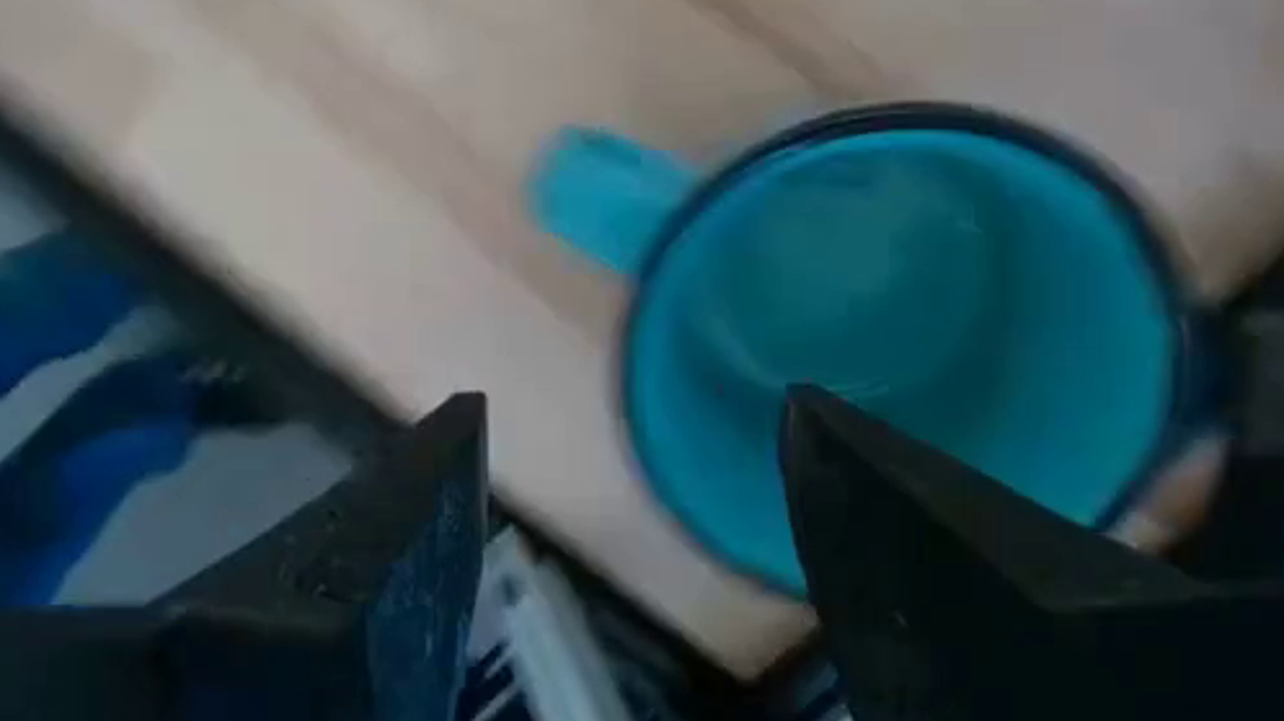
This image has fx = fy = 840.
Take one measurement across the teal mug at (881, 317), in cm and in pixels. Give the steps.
True span ≈ 10.5 cm
Edges: (621, 379), (1162, 251)
Span in the image = √((1162 − 621)² + (379 − 251)²) = 556 px
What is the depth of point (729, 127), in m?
0.252
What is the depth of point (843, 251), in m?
0.249
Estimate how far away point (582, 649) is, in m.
0.288
